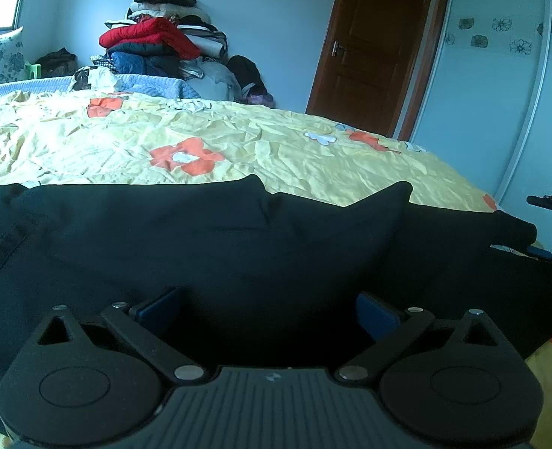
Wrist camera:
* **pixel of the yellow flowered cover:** [238, 150]
